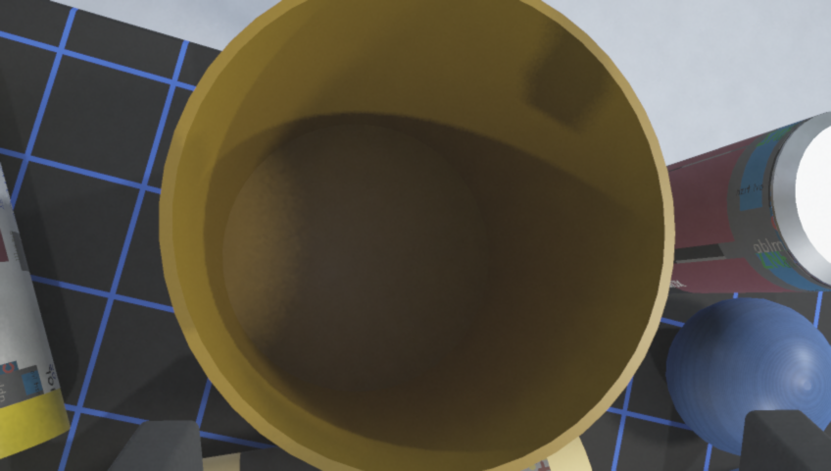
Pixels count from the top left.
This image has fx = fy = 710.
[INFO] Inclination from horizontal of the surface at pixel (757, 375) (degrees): 35 deg
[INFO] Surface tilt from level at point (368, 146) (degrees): 0 deg
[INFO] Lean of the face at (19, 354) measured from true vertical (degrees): 30 deg
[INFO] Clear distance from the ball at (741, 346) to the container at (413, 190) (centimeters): 7.8 cm
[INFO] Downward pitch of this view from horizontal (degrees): 77 deg
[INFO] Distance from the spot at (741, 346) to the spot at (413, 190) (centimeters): 14.6 cm
